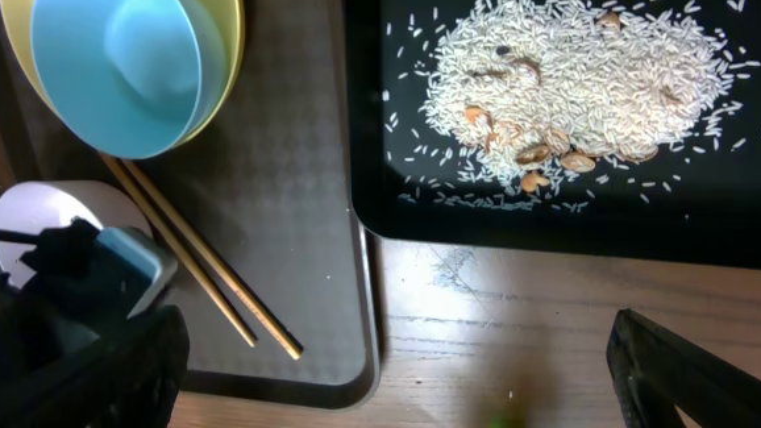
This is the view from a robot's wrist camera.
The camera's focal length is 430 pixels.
Looking down the gripper's axis, how far ahead of the tips is the stick near <204, 281>?
20.8 cm
if the hand moves 7 cm straight ahead, does it still fall short of the black tray near <743, 192>
Return a boolean.
True
what's the side-to-side gap from the fingers to the stick near <204, 281>
15.2 cm to the left
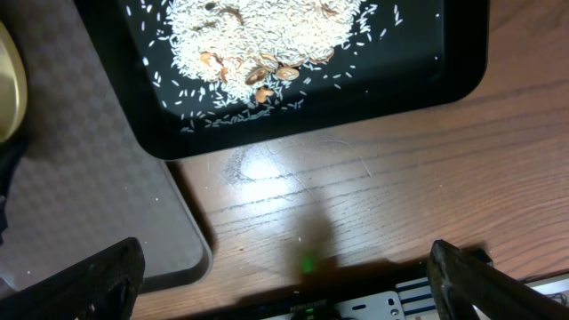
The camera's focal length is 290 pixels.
Looking down the gripper's axis, how far ahead of the tips is the yellow plate near <14, 63>?
17.9 cm
if the hand moves 40 cm straight ahead, does it still fall short of the black tray near <420, 69>
Return a boolean.
False
what's the side-to-side gap from the fingers to the black tray near <420, 69>
11.5 cm to the right
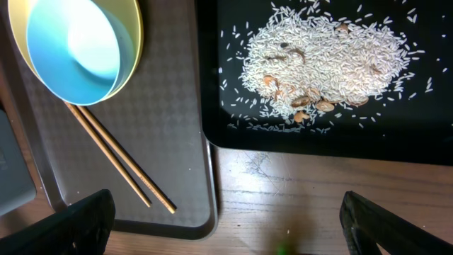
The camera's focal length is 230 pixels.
Looking down the gripper's axis, how far ahead of the tips is the black tray near <409, 137>?
14.4 cm
what's the side-to-side gap from the fingers to the black tray near <409, 137>
19.5 cm to the right
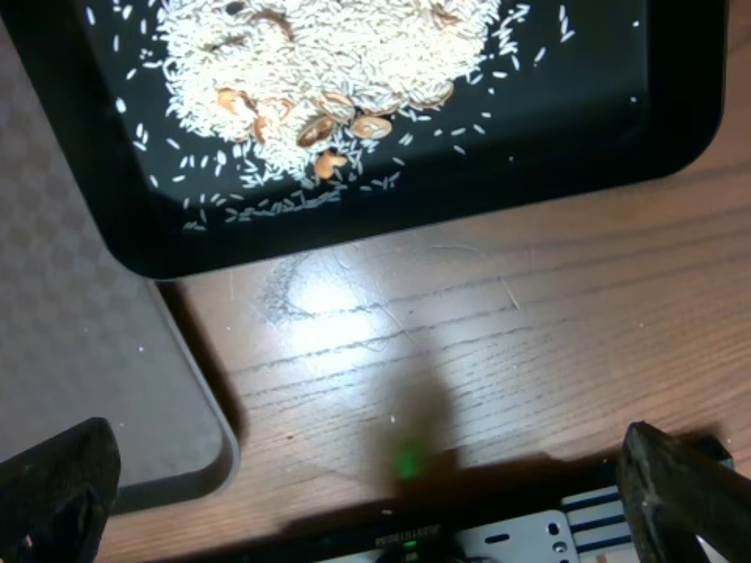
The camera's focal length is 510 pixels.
Looking down the gripper's axis, how far ahead of the tips is the black tray near <604, 119>?
17.9 cm
what's the side-to-side gap from the fingers to the black tray near <604, 119>
11.5 cm to the right
